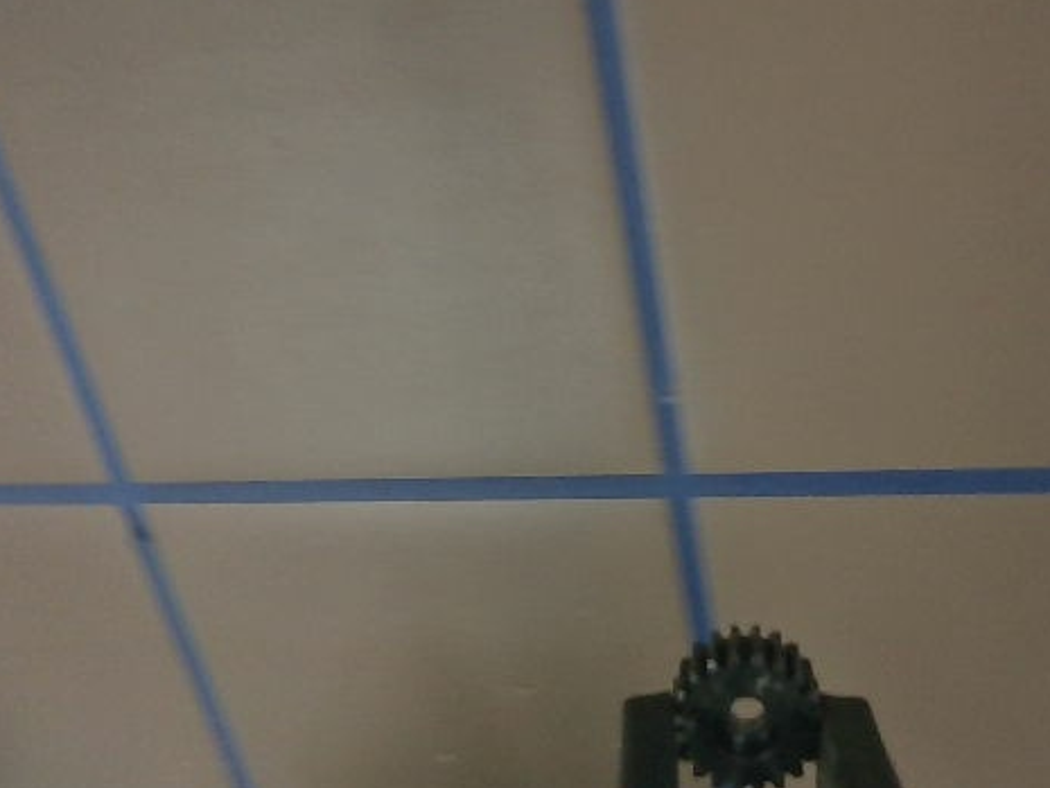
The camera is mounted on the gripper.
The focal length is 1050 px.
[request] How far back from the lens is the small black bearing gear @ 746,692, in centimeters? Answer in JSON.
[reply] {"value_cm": 14.6}
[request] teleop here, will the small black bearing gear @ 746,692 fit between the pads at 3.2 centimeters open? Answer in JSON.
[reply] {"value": true}
